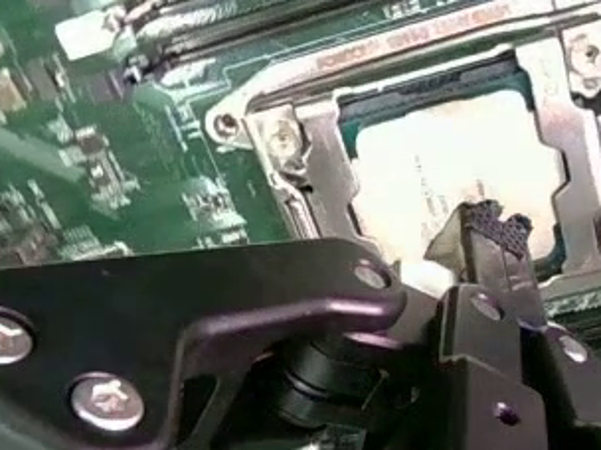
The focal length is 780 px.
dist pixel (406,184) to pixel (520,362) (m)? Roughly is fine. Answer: Straight line: 0.07 m.
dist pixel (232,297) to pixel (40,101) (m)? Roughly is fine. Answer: Straight line: 0.11 m.
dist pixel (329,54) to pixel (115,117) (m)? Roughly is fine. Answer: Straight line: 0.05 m.
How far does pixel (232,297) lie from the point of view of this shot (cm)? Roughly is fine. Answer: Maybe 10 cm.
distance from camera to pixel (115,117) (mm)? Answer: Estimated at 189 mm.
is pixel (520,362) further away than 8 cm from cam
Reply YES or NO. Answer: YES
